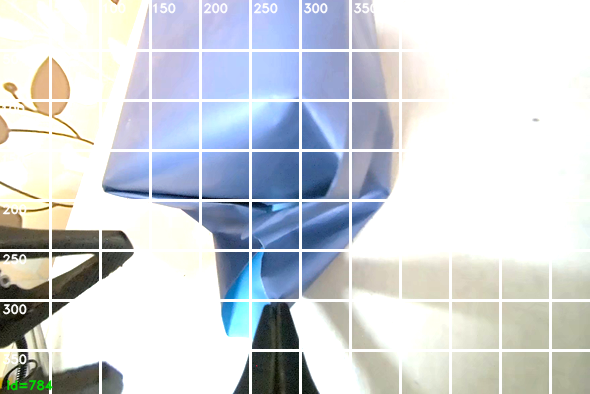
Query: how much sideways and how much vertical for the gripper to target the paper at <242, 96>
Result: Left 8 mm, then up 80 mm.
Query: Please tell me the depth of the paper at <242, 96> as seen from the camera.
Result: 64 mm.
